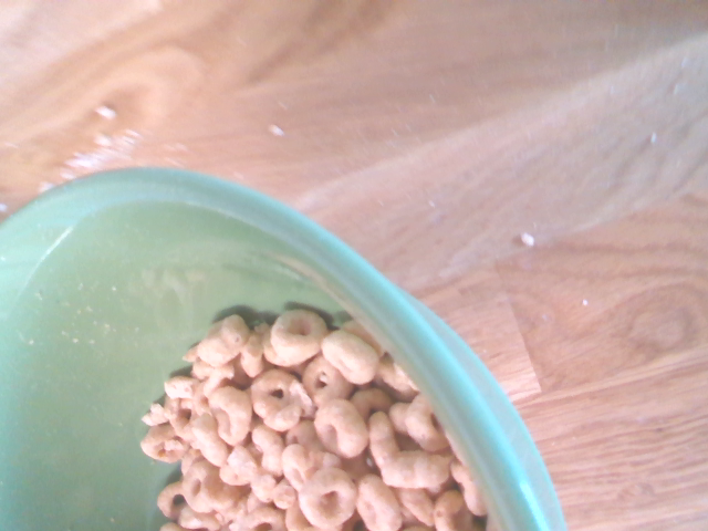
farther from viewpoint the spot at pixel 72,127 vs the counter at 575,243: spot at pixel 72,127
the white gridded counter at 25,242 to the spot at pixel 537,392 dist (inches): Not visible
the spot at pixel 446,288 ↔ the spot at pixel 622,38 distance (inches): 4.2
